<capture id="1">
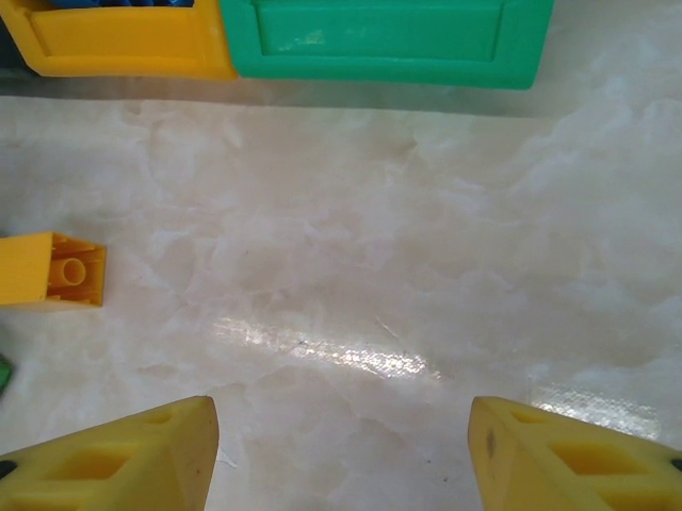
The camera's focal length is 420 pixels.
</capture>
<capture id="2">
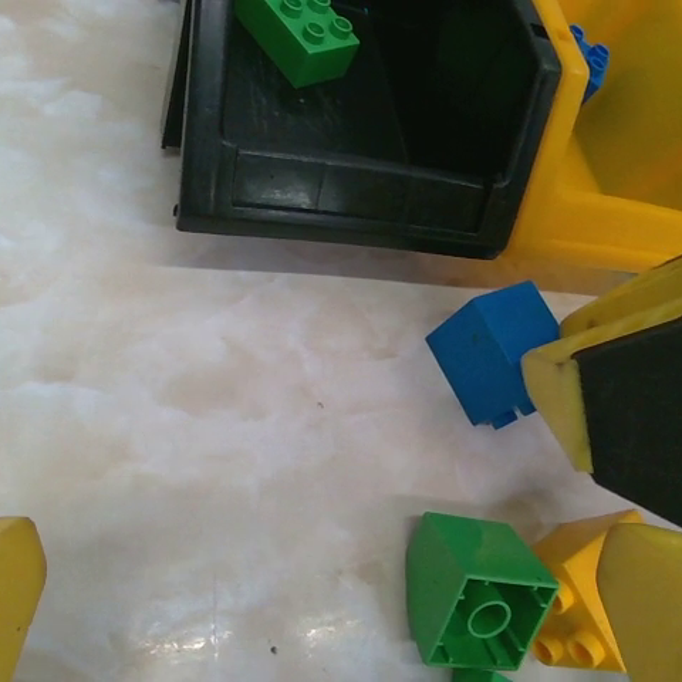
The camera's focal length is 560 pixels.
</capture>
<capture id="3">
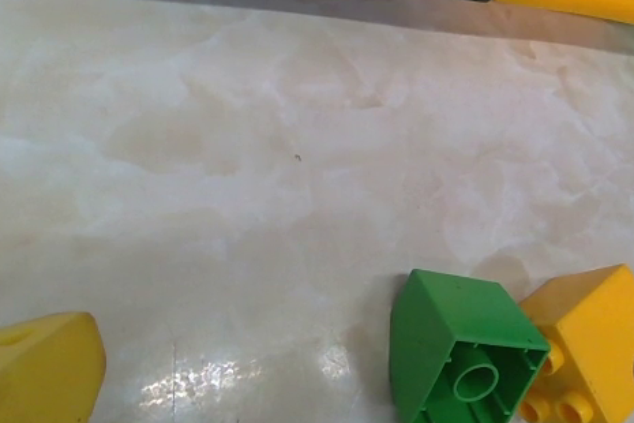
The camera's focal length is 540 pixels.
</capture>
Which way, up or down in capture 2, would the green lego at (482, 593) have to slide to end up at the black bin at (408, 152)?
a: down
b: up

b

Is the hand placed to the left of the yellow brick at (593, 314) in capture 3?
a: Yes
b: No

a

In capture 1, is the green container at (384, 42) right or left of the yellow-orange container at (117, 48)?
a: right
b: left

a

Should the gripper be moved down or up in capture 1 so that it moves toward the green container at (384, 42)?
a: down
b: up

b

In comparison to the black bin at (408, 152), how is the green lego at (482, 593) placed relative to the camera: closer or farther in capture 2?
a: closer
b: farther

a

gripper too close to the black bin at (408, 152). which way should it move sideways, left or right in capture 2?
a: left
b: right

a

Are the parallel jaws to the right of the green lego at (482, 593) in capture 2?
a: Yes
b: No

b

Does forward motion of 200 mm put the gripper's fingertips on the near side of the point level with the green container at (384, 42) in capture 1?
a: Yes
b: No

b

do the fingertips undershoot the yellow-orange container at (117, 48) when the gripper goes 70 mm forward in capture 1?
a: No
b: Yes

b

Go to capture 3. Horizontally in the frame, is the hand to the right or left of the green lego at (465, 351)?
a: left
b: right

a

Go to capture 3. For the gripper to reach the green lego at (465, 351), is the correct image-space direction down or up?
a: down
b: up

a

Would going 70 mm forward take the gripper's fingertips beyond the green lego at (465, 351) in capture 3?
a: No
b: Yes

b

